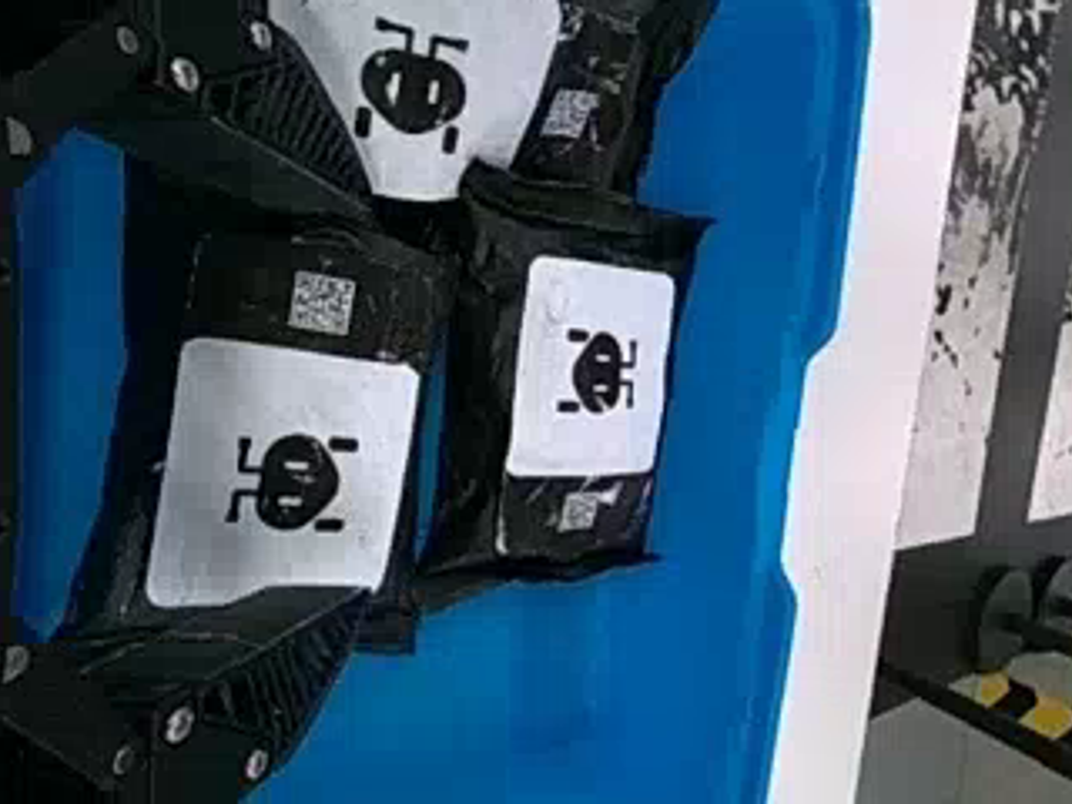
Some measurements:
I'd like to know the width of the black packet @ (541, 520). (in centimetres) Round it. 7 cm.
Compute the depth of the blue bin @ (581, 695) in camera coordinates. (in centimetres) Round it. 29 cm.
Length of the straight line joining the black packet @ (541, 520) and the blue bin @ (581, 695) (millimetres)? 97 mm.
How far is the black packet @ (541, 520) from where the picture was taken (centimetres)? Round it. 23 cm.
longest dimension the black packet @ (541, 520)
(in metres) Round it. 0.12 m.
